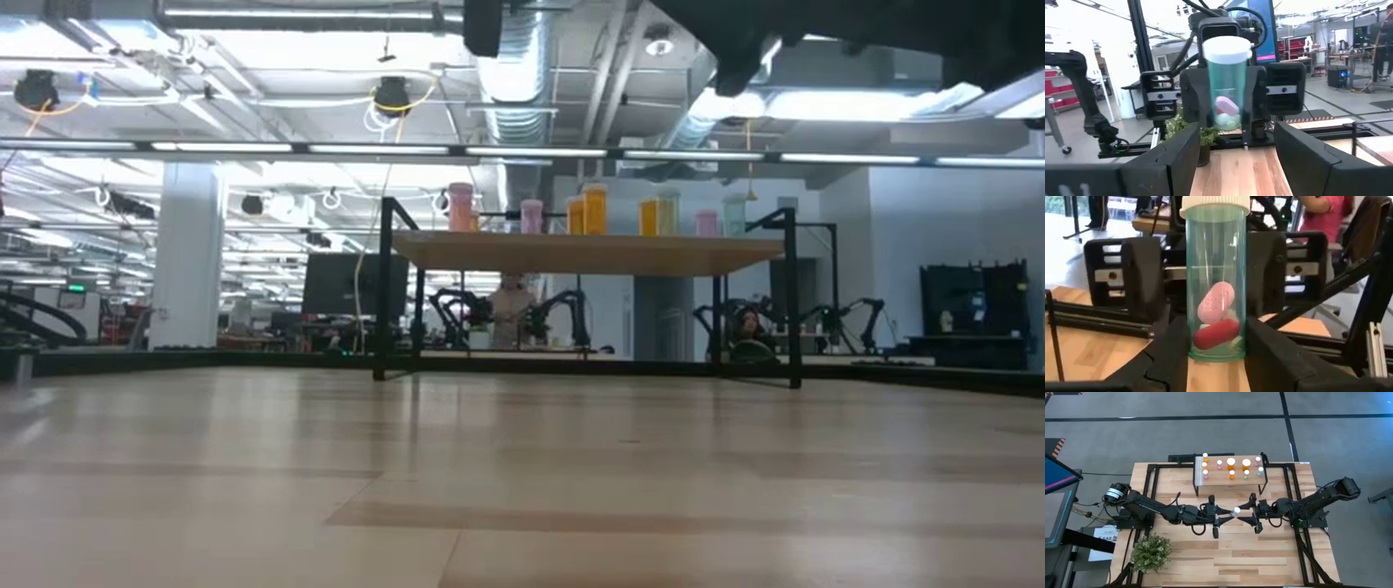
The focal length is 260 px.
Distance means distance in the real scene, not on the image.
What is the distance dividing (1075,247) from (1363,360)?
3707mm

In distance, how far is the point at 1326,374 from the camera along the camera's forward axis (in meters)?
0.07

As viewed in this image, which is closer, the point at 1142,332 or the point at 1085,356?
the point at 1085,356

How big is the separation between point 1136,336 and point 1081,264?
276.6 cm

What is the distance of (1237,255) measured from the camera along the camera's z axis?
0.10 m

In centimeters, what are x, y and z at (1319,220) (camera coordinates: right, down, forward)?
(72.5, -53.9, 198.1)

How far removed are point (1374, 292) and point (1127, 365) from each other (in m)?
0.54

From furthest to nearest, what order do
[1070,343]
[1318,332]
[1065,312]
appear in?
[1318,332] > [1065,312] > [1070,343]

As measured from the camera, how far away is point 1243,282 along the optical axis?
0.10 metres

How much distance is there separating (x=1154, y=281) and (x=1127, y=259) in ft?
0.08

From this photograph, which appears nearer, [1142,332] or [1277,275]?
[1277,275]

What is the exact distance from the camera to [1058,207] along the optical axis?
4.10m

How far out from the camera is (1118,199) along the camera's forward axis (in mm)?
3963

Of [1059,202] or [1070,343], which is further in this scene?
[1059,202]

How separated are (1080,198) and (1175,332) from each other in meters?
4.80

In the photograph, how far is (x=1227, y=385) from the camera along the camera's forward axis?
0.48 m

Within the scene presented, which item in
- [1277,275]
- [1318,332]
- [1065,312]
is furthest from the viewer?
[1318,332]

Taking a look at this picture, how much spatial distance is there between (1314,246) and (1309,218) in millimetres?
1962

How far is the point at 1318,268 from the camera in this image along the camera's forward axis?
211 mm

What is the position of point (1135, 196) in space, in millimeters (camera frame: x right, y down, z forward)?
(-1292, -1507, 3886)

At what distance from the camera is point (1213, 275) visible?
0.10 meters

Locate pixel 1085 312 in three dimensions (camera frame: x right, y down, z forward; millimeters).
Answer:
(-315, 45, 592)

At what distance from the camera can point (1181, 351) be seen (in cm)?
7.8
